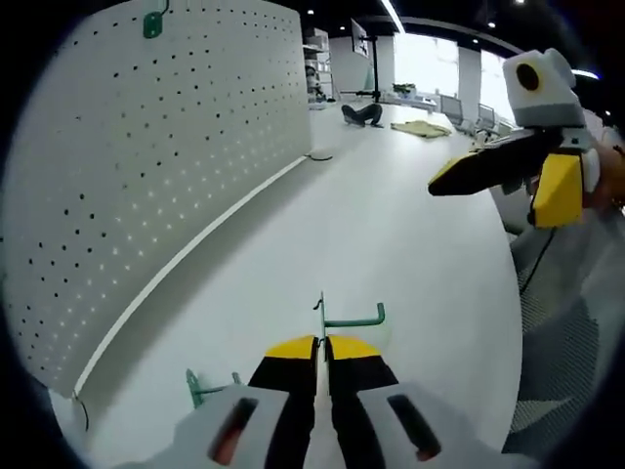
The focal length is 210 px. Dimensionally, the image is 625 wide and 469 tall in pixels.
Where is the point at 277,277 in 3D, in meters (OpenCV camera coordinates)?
(-0.041, 0.039, 0.211)

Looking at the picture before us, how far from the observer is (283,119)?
0.347 meters

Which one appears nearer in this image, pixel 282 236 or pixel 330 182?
pixel 282 236

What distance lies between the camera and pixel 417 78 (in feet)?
10.974

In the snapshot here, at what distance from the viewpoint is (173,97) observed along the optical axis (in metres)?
0.153

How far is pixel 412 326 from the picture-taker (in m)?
0.156

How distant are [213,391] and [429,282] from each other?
0.224 metres

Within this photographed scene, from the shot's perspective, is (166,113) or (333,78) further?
(333,78)

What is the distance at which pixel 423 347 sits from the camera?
0.459 feet

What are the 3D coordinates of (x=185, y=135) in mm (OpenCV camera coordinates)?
(-163, -128, 193)

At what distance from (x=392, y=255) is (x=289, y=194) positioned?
0.195 meters

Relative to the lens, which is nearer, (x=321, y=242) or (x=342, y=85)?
(x=321, y=242)

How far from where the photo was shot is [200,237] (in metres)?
0.266

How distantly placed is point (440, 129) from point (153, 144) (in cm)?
91.1

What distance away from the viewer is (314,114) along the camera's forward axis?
98.5cm

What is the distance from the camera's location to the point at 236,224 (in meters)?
0.287

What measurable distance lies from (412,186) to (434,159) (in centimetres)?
18.7

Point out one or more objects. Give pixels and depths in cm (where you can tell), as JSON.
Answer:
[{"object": "white table", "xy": [410, 225], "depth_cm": 25.4}, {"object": "yellow cloth", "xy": [422, 128], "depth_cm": 66.1}, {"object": "white perforated mounting plate", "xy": [127, 166]}, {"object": "green wire hook", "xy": [347, 322]}]
